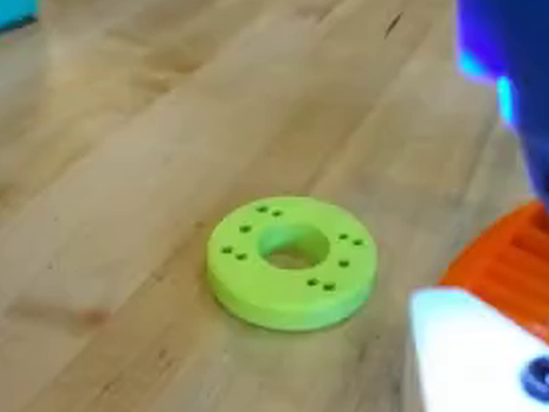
The spot at (3, 308) has a depth from the camera of thirty-eight centimetres.
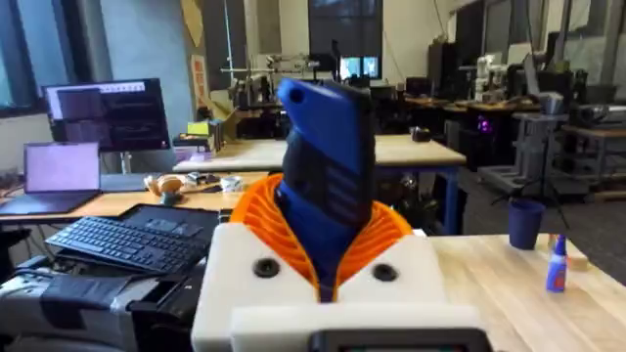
The spot at (158, 298) has a depth from the camera of thirty-six centimetres.
